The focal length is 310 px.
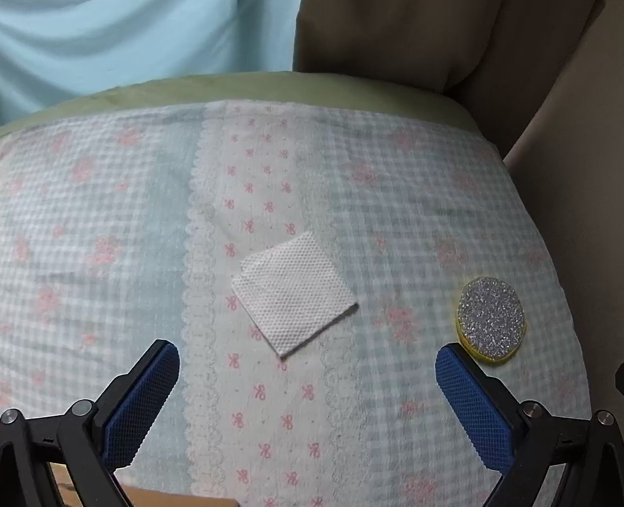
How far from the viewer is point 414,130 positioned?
1.552ft

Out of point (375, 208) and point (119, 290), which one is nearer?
point (119, 290)

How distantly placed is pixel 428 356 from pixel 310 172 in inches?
10.96

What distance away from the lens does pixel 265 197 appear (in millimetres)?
379

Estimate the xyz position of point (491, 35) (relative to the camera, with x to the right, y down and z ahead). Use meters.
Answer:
(0.374, -0.453, 0.431)

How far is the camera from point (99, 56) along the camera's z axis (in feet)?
1.796

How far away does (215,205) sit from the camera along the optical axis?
361 millimetres

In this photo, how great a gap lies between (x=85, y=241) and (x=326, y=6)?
0.554 metres

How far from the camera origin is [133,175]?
372 mm

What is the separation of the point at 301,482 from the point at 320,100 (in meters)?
0.545

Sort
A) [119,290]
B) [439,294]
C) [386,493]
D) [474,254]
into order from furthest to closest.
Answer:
[474,254] > [439,294] > [119,290] > [386,493]

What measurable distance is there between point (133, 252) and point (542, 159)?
82.0 centimetres

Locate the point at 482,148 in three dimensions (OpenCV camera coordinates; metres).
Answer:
(0.320, -0.198, 0.485)

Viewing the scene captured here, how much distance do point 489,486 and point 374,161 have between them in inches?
18.48

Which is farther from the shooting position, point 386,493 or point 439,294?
point 439,294

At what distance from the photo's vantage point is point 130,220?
343 millimetres

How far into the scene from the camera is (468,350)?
0.315 m

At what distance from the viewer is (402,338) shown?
1.049ft

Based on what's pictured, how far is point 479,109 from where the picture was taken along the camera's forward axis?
0.586 metres

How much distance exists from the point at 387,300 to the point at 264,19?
70.6 centimetres

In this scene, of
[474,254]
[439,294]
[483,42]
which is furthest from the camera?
[483,42]

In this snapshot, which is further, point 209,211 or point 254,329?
point 209,211

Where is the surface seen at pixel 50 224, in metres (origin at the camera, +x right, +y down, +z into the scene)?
(-0.379, -0.043, 0.322)
